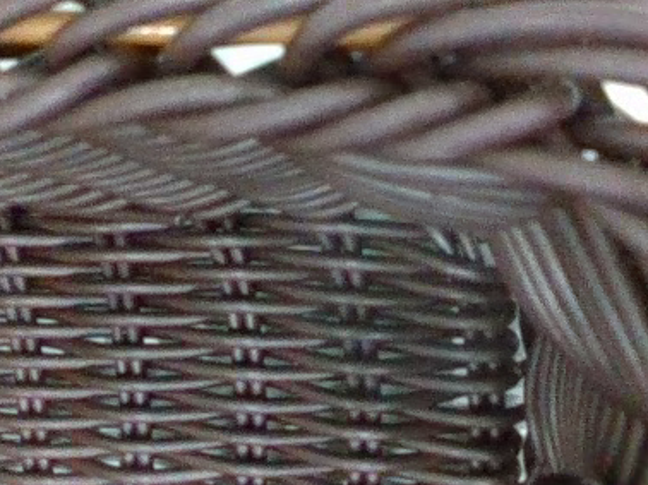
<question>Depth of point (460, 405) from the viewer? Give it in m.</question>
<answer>0.185</answer>
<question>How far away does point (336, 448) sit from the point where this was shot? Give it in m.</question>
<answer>0.185</answer>
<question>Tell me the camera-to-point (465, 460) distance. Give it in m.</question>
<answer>0.186</answer>
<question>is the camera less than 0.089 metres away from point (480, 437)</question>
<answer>nope</answer>
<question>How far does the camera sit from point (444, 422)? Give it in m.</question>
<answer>0.186</answer>
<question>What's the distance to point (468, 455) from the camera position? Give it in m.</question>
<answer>0.186</answer>
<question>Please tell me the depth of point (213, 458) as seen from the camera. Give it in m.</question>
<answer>0.186</answer>
